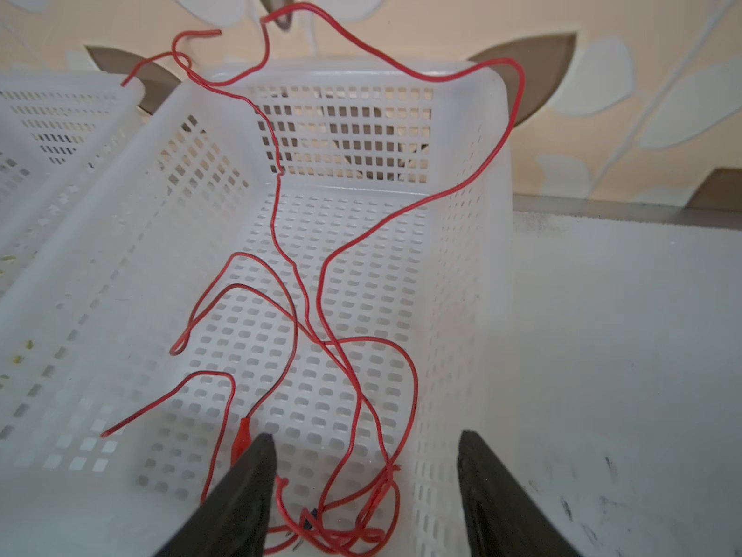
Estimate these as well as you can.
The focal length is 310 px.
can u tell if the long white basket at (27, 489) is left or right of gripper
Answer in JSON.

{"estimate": "left"}

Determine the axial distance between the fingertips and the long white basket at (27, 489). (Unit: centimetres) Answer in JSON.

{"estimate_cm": 4.3}

